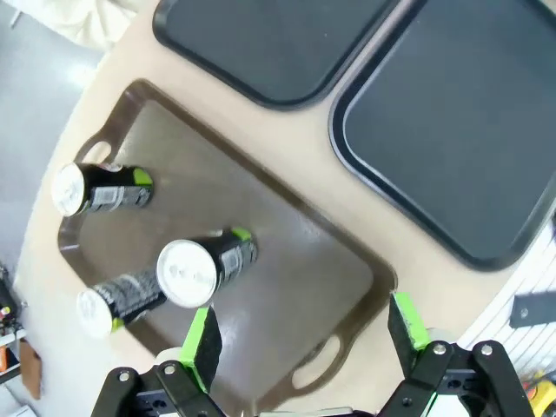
[request] What is the depth value of the spot at pixel x=226, y=327 in metres?
[reply] 0.362 m
[request] Check: the spot at pixel x=215, y=161 nearer than 0.21 m to camera? (Y/N)
[reply] N
[request] Is the spot at pixel x=334, y=374 more than 0.2 m from where the picture was taken? (Y/N)
[reply] Y
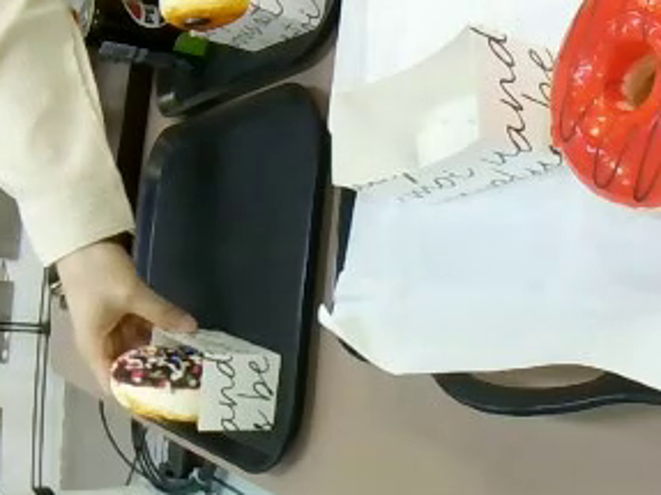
[request] What is the depth value of the spot at pixel x=436, y=118 in metres?
[reply] 0.358 m
[request] Check: the spot at pixel x=114, y=360 nearer than 0.25 m to camera? (Y/N)
[reply] N
[request] Is the spot at pixel x=19, y=309 more than 2 m from where the picture was taken? (Y/N)
[reply] Y
